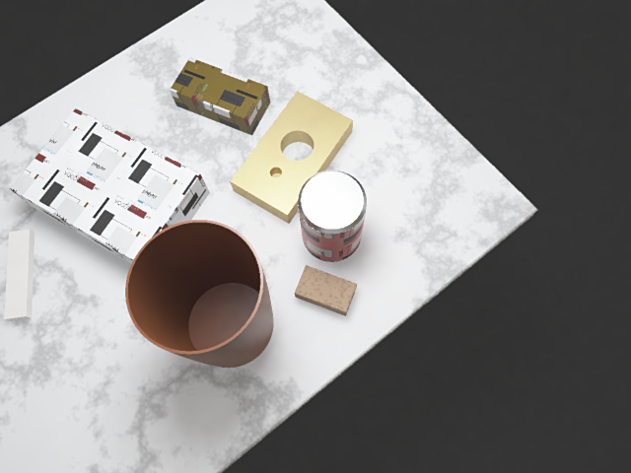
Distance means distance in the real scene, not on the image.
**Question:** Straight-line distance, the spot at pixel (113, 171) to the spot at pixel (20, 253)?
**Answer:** 6.2 inches

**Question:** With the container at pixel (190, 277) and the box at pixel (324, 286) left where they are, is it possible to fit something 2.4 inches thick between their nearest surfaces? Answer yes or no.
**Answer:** no

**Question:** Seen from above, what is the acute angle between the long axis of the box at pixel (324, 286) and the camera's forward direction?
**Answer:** 65°

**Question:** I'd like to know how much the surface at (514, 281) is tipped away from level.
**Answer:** 0°

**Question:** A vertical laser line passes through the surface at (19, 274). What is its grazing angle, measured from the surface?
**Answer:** 90°

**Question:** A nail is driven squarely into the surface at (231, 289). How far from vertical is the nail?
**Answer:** 0°

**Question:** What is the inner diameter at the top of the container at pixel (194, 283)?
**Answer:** 4.5 inches

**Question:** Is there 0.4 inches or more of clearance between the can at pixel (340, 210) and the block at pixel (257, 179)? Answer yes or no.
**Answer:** yes

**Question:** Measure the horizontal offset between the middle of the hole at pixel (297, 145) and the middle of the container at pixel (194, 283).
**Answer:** 9.3 inches

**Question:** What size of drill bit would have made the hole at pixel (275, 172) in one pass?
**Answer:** 0.6 inches

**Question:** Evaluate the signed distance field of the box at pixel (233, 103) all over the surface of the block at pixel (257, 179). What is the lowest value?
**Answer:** 1.0 inches

